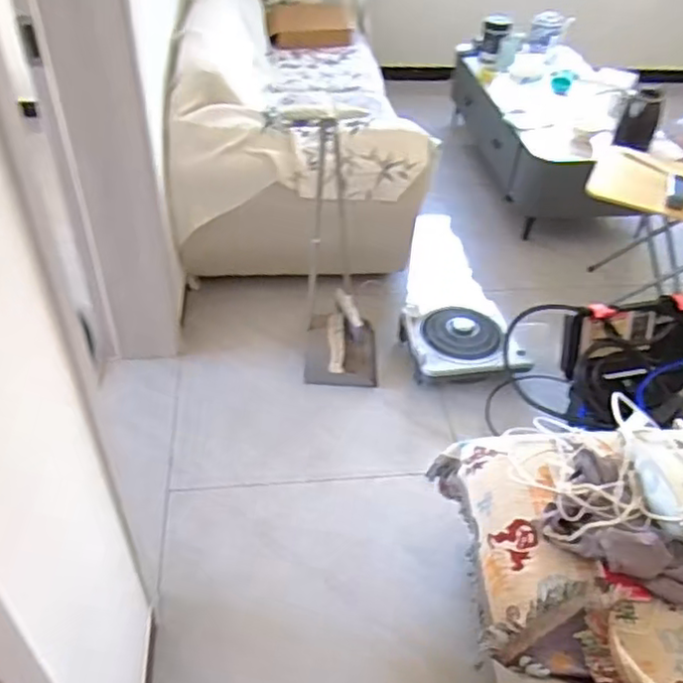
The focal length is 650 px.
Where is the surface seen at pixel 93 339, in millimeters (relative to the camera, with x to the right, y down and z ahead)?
(-768, -8, 2023)

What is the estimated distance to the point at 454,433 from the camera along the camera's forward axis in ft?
6.219

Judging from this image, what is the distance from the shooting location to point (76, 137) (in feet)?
5.100

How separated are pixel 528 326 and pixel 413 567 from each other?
0.808 metres

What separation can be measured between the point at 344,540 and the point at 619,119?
76.36 inches

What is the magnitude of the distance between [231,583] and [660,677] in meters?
0.916

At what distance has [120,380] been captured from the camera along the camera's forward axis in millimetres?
1974

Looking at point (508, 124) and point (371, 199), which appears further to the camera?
point (508, 124)

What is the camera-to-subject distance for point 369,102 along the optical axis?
261.1cm

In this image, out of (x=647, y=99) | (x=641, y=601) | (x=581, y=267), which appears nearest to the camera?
(x=641, y=601)

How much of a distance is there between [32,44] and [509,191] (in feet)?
6.114

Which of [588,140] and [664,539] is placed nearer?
[664,539]

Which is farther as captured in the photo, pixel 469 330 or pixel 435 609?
pixel 469 330

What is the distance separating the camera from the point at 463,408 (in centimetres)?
196.1

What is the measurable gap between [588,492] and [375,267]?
110.3cm

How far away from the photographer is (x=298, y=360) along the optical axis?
2003 mm

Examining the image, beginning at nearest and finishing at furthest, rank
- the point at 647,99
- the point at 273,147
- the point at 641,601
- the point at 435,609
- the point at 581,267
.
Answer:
the point at 641,601 → the point at 435,609 → the point at 273,147 → the point at 647,99 → the point at 581,267

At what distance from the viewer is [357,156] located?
2008 millimetres

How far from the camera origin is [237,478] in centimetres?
179.1

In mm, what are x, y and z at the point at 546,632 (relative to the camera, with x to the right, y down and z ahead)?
(336, 478, 1071)

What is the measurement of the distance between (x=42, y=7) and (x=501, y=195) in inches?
75.98

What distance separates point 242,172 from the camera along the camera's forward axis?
1.963 m

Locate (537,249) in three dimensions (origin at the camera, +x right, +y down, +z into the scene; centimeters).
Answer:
(81.0, -37.9, 269.6)
